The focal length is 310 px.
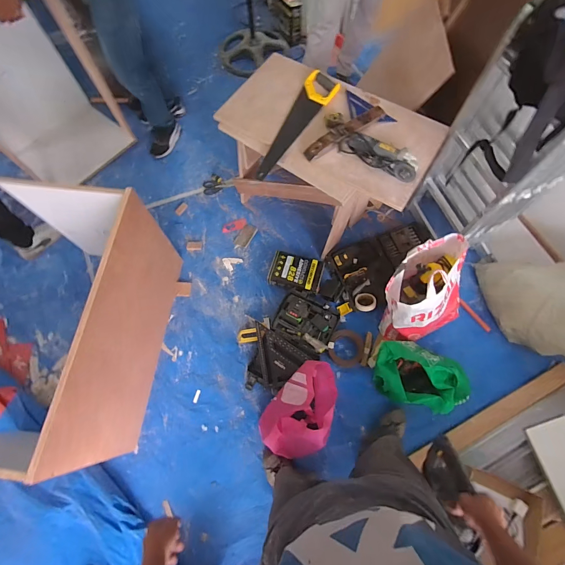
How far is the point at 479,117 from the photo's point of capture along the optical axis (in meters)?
1.224

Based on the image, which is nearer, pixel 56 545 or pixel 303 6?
pixel 56 545

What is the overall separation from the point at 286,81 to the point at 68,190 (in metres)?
0.988

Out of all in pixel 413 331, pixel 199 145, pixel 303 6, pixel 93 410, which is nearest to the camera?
pixel 93 410

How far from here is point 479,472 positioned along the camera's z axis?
1.099 m

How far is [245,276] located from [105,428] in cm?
83.4

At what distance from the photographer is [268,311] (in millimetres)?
1472

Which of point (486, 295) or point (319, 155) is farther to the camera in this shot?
point (486, 295)

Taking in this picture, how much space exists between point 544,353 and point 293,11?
92.64 inches

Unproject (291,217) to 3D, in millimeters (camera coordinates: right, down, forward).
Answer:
(49, -357, 1694)

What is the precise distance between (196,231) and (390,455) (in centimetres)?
132.2

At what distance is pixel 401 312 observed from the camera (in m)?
1.151

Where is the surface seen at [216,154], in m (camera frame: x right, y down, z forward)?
(-0.372, -0.724, 1.754)

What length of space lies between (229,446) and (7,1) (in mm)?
1811

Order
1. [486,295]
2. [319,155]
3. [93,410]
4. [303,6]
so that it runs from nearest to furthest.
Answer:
[93,410] < [319,155] < [486,295] < [303,6]

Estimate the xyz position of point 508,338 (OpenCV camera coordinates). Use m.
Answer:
(0.985, 0.243, 1.351)

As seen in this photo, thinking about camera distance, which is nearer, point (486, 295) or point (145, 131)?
point (486, 295)

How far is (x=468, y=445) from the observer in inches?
48.20

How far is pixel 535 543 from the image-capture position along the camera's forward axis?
1.023m

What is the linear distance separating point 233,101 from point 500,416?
163.3 cm

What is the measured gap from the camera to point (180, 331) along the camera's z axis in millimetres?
1451

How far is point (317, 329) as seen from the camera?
4.588ft

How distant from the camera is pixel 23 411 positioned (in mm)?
1314
